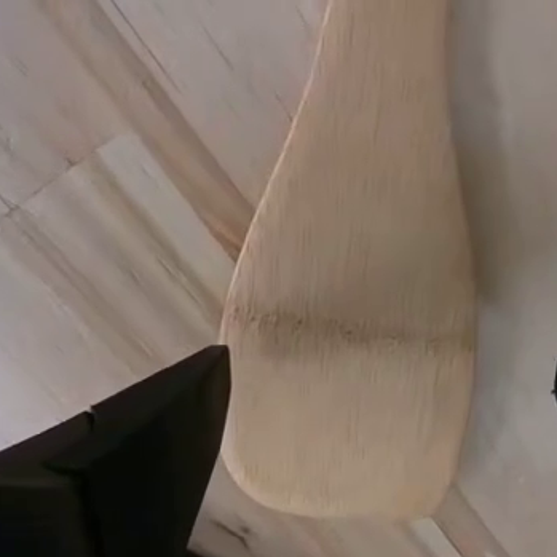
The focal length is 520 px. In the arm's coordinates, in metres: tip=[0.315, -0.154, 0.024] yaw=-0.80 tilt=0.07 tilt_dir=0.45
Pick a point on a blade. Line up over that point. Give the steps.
Blade: at (355, 319)
Going straight down, the gripper lands at: (393, 363)
Error right in the picture ≈ -0.009 m
Error up in the picture ≈ 0.011 m
Picture right, in the arm's axes = (cos(yaw), sin(yaw)) = (cos(-0.80), sin(-0.80)) = (0.697, -0.717)
Picture up, in the arm's axes = (-sin(yaw), cos(yaw)) = (0.717, 0.697)
Move = error right × picture right + error up × picture up = -0.009 × (0.697, -0.717) + 0.011 × (0.717, 0.697) = (0.002, 0.014) m
Goal = tip + move = (0.315, -0.154) + (0.002, 0.014) = (0.317, -0.140) m
Distance to move = √(0.002² + 0.014²) = 0.014 m
Lined up before moving (within 0.02 m)? 0.014 < 0.02, so yes
